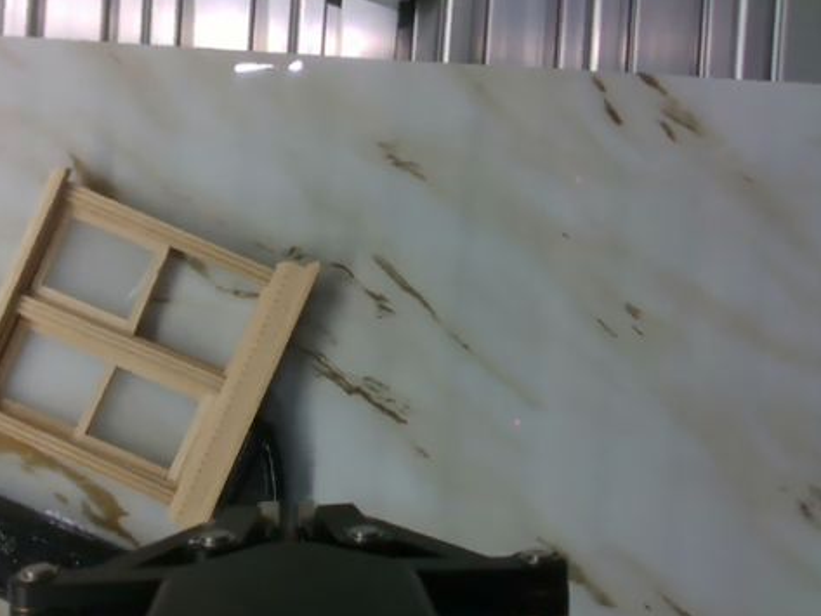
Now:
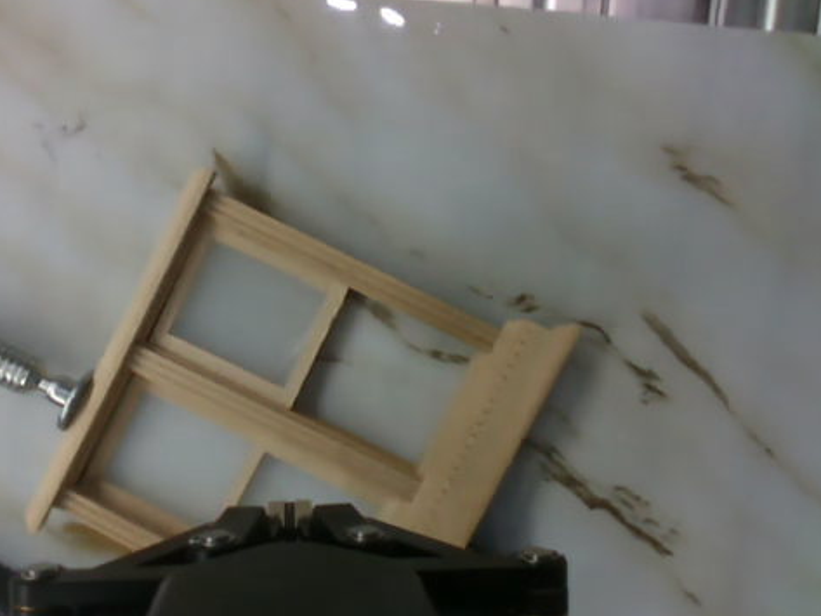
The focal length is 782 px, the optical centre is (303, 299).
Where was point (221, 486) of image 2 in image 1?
[86, 393]
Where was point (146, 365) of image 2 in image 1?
[28, 308]
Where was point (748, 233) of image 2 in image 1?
[440, 198]
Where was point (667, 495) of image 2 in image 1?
[399, 381]
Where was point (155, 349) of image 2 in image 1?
[33, 296]
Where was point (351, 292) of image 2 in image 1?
[172, 250]
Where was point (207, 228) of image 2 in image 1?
[67, 209]
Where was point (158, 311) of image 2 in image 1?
[34, 269]
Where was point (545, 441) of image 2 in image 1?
[315, 349]
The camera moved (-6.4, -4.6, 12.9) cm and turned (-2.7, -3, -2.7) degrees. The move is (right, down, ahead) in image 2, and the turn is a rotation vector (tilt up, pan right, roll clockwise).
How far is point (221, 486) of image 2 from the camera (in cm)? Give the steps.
Same point in image 1: (86, 393)
Lens distortion: small
Corrected for the turn = (86, 393) rotated by (2.7, 3, 2.7) degrees = (127, 346)
Parallax in y = 346 - 486 = -140 px
Pixels from centre = 346 - 299 = 47 px
Depth = (focal length × move down - pixels from centre × move ahead) / parallax = (782 × (-4.6) - 47 × 12.9) / (-140) = (-3597.2 - 606.3) / (-140) = -4203.5 / (-140) = 30.0 cm
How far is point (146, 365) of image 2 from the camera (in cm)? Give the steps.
Same point in image 1: (28, 308)
Lens distortion: small
Corrected for the turn = (28, 308) rotated by (2.7, 3, 2.7) degrees = (74, 259)
Parallax in y = 259 - 365 = -106 px
Pixels from centre = 259 - 299 = -40 px
Depth = (focal length × move down - pixels from centre × move ahead) / parallax = (782 × (-4.6) - (-40) × 12.9) / (-106) = (-3597.2 - (-516)) / (-106) = -3081.2 / (-106) = 29.1 cm
